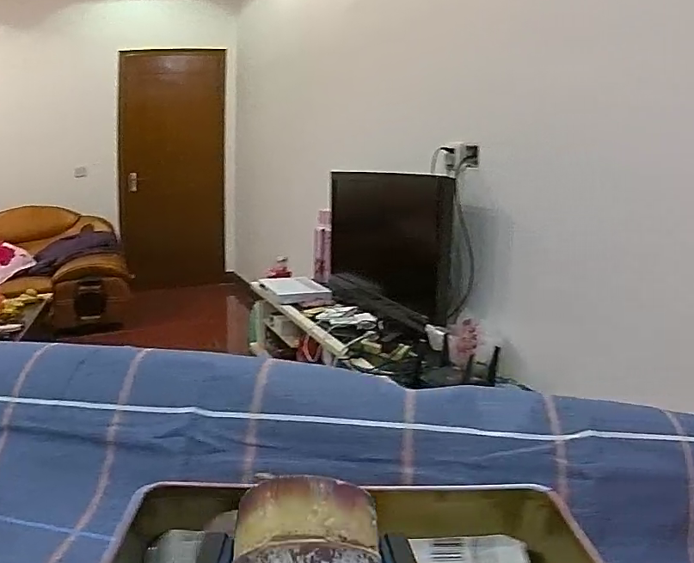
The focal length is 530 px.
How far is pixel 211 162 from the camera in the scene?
432.6 centimetres

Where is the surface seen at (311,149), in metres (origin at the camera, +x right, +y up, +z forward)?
(-0.178, 0.730, 2.831)

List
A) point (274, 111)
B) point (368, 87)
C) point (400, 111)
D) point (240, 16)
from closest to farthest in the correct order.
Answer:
point (400, 111), point (368, 87), point (274, 111), point (240, 16)

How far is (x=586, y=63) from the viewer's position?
117.1 cm

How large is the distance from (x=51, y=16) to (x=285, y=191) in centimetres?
264.4

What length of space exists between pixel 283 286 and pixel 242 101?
2469 millimetres

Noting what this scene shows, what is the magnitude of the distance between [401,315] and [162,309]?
2543 millimetres

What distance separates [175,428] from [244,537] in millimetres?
215

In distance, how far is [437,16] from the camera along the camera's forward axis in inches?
68.01

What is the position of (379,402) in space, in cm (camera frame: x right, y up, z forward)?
(1.9, -6.9, 30.0)

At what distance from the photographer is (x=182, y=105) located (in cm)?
412.9

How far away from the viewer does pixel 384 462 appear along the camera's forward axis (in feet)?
0.91

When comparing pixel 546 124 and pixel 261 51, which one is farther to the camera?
pixel 261 51

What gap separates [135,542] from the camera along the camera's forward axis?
0.644 ft

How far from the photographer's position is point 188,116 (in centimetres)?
417.1

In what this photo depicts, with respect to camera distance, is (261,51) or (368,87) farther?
(261,51)

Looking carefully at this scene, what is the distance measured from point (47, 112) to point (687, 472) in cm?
450.4

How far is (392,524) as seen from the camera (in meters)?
0.24

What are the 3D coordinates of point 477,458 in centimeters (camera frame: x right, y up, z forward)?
(7.3, -9.4, 27.3)

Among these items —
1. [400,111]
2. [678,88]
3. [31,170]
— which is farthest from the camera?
[31,170]

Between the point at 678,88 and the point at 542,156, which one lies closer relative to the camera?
the point at 678,88

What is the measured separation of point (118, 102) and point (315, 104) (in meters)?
2.06

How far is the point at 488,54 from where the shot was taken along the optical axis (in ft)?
4.96
